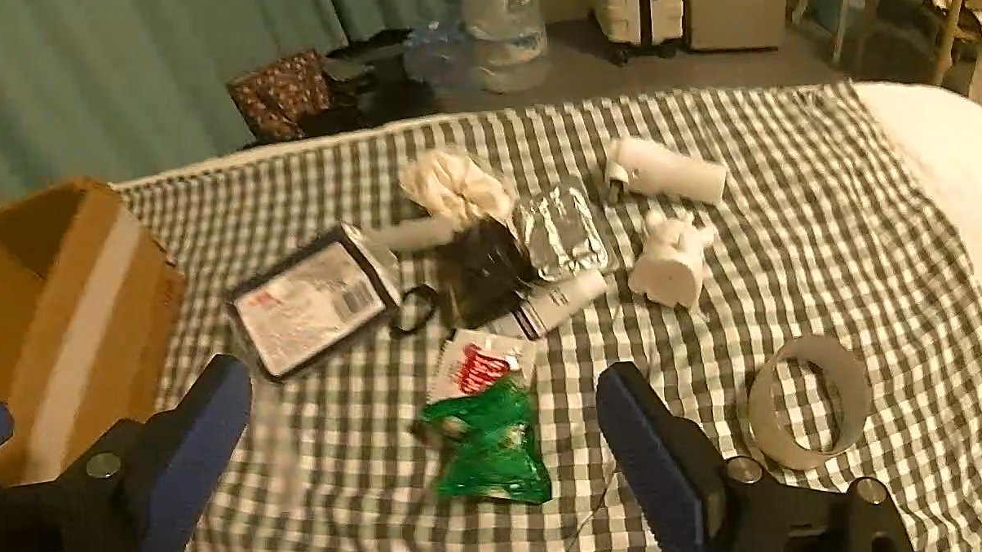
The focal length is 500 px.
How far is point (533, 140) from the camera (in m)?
0.428
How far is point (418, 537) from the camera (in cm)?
24.3
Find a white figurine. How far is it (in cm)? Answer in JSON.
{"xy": [670, 263], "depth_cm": 28.0}
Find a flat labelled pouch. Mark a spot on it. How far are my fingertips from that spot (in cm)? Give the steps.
Where the fingertips would meet: pixel (431, 362), depth ≈ 12.9 cm
Flat labelled pouch: pixel (311, 311), depth ≈ 34.7 cm
Forward = object depth - fingertip depth = 34.7 - 12.9 = 21.8 cm
Right of the fingertips ≈ -8.3 cm
Down from the fingertips ≈ 2.6 cm
Total distance = √(forward² + right² + down²) = √(21.8² + (-8.3)² + 2.6²) = 23.5 cm
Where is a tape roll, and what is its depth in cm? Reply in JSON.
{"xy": [810, 400], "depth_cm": 22.2}
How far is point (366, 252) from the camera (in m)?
0.356
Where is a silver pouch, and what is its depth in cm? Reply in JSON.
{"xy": [560, 230], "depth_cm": 36.1}
